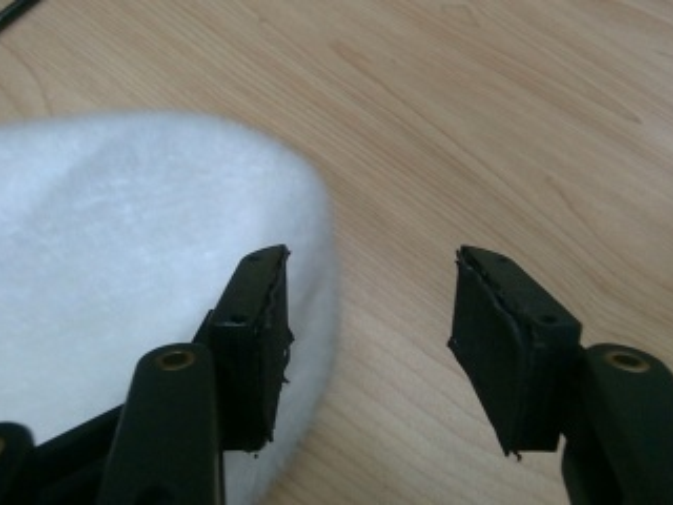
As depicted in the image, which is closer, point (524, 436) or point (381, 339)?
point (524, 436)

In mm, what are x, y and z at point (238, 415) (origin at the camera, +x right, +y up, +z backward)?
(-16, -27, -75)

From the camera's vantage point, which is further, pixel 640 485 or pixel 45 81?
pixel 45 81

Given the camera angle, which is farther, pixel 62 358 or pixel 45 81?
pixel 45 81

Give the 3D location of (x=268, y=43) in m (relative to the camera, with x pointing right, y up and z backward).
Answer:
(-0.032, 0.097, -0.212)

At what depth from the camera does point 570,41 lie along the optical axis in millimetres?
229

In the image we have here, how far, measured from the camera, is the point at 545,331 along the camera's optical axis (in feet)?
0.228

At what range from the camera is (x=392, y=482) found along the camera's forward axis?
0.162 metres

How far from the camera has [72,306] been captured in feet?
0.552

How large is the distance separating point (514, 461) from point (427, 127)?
5.56 inches

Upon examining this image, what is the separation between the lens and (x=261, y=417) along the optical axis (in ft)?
0.249

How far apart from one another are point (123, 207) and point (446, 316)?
0.442 feet

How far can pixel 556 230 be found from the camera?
7.78 inches

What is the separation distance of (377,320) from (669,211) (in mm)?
144

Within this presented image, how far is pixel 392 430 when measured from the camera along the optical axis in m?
0.167

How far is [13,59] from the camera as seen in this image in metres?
0.196

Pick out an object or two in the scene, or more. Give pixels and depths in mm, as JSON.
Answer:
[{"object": "hat", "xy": [80, 261], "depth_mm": 173}]

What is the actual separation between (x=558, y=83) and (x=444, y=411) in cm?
16.4
